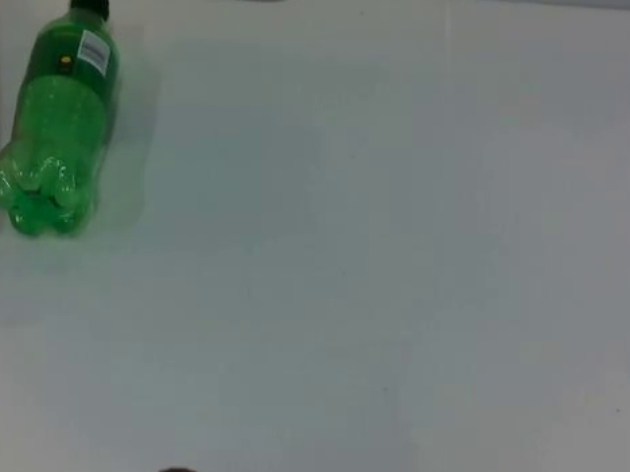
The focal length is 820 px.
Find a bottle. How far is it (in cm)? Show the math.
Position in the image: (43, 176)
Endpoints: (18, 99), (110, 123)
Span in pixels = √((110 - 18)² + (123 - 99)²) = 95 px
Physical span ≈ 6.1 cm
Depth = focal length · physical span / span in pixels = 820 · 6.1 / 95 = 52.7 cm
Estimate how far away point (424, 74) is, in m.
0.630
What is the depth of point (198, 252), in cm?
51.4
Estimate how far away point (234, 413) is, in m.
0.439
